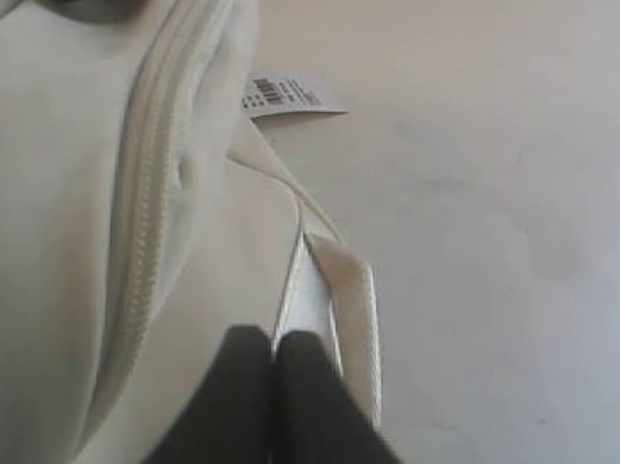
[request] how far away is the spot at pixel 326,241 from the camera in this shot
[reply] Around 37.6 centimetres
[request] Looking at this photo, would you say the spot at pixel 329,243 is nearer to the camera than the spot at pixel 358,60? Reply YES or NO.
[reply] YES
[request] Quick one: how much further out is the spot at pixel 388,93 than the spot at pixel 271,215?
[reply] Around 10.4 centimetres
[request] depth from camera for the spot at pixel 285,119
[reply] Around 45.9 centimetres
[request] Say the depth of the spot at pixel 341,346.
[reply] Around 32.8 centimetres
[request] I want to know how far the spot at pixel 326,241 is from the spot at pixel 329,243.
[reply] Around 0.2 centimetres
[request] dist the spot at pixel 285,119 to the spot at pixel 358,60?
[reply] Around 8.2 centimetres
